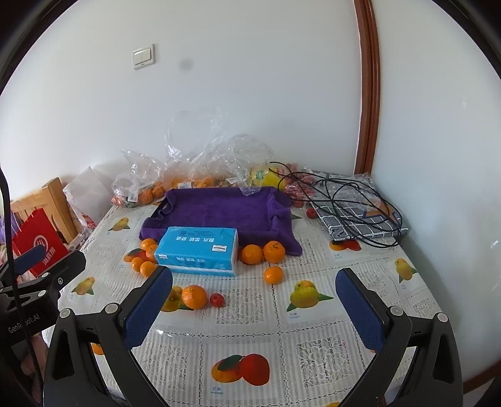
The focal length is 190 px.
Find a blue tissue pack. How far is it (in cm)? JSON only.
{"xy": [199, 250], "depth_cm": 33.5}
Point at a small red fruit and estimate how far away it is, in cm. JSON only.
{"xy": [216, 299], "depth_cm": 29.6}
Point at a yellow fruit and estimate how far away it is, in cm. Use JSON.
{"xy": [270, 179], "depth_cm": 59.4}
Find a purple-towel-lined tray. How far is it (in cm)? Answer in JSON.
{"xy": [219, 210], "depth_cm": 53.5}
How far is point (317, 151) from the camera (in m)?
0.672
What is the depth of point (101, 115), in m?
0.513
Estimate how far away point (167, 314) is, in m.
0.278
